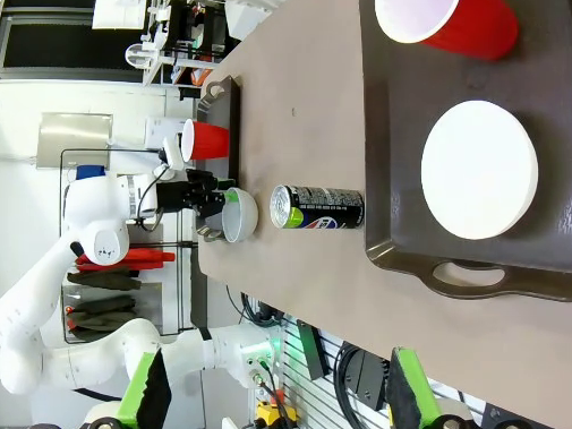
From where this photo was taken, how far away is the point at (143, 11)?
296 centimetres
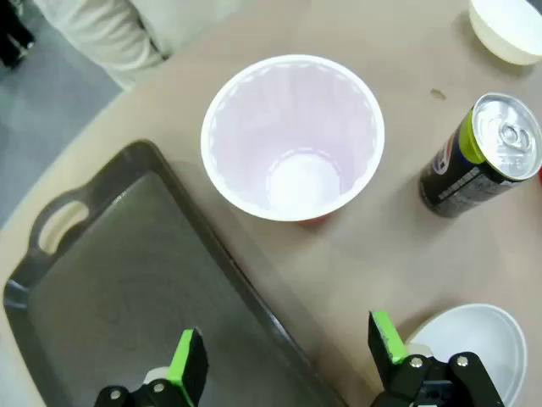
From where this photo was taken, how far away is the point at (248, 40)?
27 centimetres
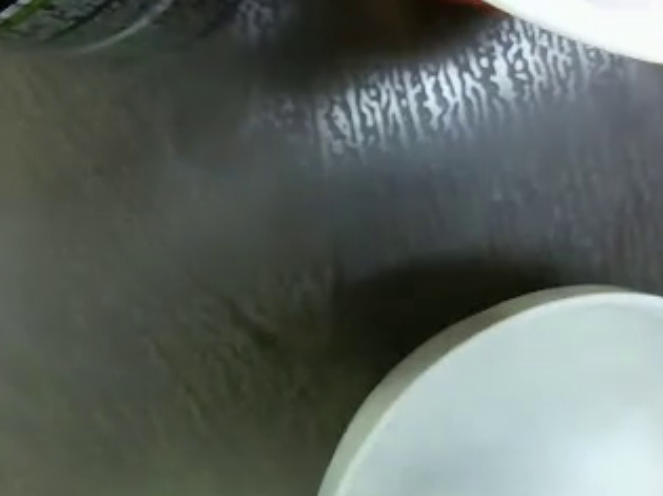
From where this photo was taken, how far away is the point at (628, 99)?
17 centimetres
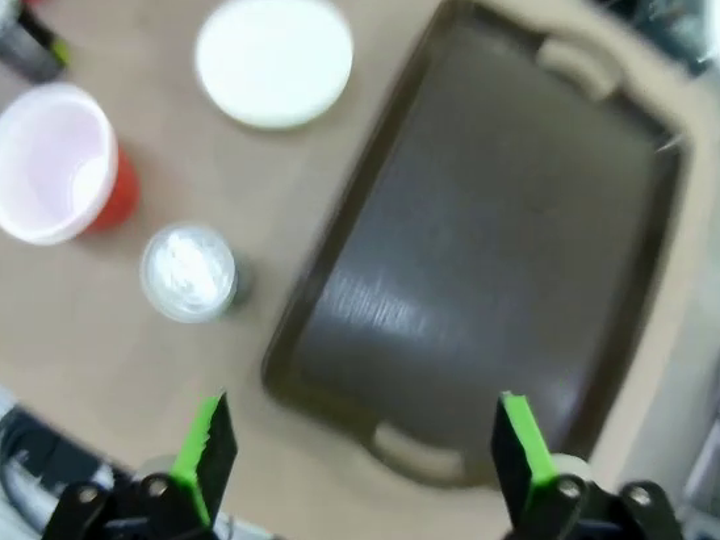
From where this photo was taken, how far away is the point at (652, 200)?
36 centimetres
